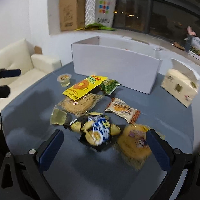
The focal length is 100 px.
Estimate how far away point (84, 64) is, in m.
0.322
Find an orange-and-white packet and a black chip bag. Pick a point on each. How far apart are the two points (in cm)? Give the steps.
Orange-and-white packet: at (122, 110), depth ≈ 22.3 cm
Black chip bag: at (97, 130), depth ≈ 14.5 cm
Offset across the image ≈ 5.7 cm
Depth offset = 22.3 - 14.5 = 7.8 cm
Total distance = √(offset across the image² + depth offset²) = √(5.7² + 7.8²) = 9.7 cm
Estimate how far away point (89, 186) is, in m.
0.126
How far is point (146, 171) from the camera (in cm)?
14.3
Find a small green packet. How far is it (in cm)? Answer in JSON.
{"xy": [109, 85], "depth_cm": 26.0}
